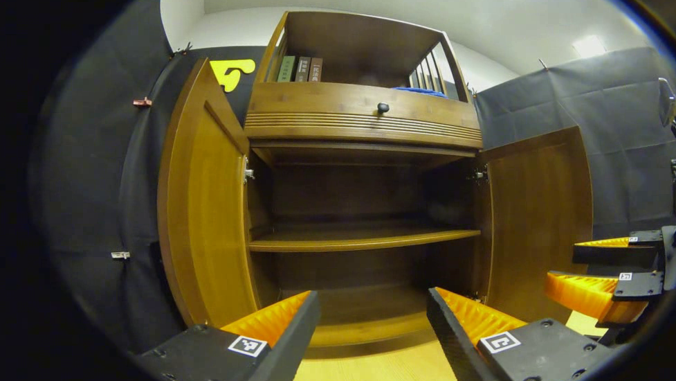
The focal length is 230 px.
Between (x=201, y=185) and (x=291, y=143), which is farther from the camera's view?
(x=291, y=143)

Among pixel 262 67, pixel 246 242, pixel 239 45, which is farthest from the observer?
pixel 239 45

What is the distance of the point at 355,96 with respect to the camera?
46.3cm

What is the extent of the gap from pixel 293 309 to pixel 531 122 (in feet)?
4.878

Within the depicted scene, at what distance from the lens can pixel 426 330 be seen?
458 mm

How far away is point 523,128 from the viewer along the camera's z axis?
36.54 inches

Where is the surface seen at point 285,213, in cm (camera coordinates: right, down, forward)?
(-18.7, 9.2, 76.3)

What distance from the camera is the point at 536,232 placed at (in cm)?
33.8

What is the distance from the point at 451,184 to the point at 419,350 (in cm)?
58.8

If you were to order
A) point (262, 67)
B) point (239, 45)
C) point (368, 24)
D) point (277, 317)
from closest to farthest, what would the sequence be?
point (277, 317) → point (262, 67) → point (368, 24) → point (239, 45)

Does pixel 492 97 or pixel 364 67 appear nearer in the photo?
pixel 364 67

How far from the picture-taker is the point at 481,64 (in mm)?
1700

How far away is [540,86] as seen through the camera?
2.523 ft

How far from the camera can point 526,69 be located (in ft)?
5.813

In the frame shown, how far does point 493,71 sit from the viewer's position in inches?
68.00

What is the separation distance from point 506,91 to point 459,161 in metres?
1.085

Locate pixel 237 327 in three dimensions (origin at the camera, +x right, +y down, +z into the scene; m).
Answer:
(-0.062, 0.089, 0.096)

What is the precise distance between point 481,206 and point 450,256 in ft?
0.805

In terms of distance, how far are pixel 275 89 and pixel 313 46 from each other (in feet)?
1.580

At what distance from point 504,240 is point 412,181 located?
0.450m

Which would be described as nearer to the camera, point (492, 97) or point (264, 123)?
point (264, 123)

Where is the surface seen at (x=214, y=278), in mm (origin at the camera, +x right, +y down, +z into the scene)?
(-136, 105, 195)

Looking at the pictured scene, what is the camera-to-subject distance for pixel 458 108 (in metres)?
0.489
